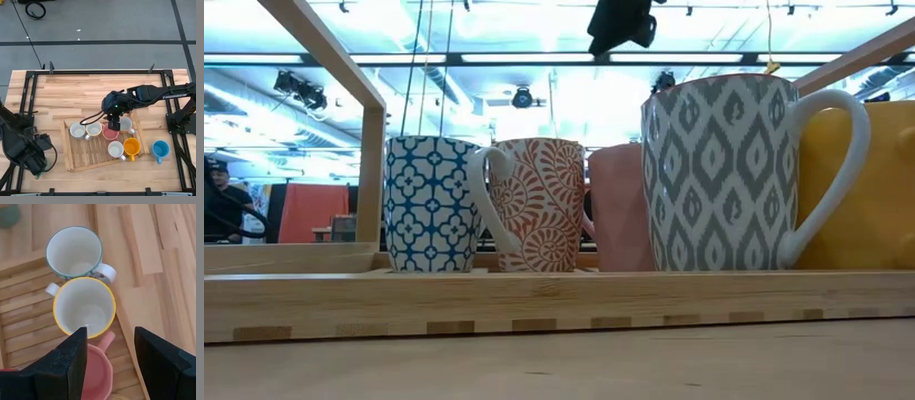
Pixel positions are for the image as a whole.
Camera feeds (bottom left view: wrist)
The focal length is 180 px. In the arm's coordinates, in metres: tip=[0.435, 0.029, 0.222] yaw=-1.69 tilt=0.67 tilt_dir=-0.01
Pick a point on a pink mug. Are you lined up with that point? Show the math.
Pink mug: at (97, 373)
Going straight down, the gripper lands at: (112, 349)
Error right in the picture ~ -0.026 m
Error up in the picture ~ -0.039 m
Picture right, in the arm's axes = (cos(yaw), sin(yaw)) = (cos(-1.69), sin(-1.69)) = (-0.119, -0.993)
Picture up, in the arm's axes = (-sin(yaw), cos(yaw)) = (0.993, -0.119)
Move = error right * picture right + error up * picture up = -0.026 * (-0.119, -0.993) + (-0.039) * (0.993, -0.119) = (-0.036, 0.030) m
Target = tip + move = (0.435, 0.029) + (-0.036, 0.030) = (0.399, 0.059) m
Distance to move = sqrt((-0.036)**2 + 0.030**2) = 0.047 m
Lined up (within 0.02 m)? 0.047 >= 0.02, so no
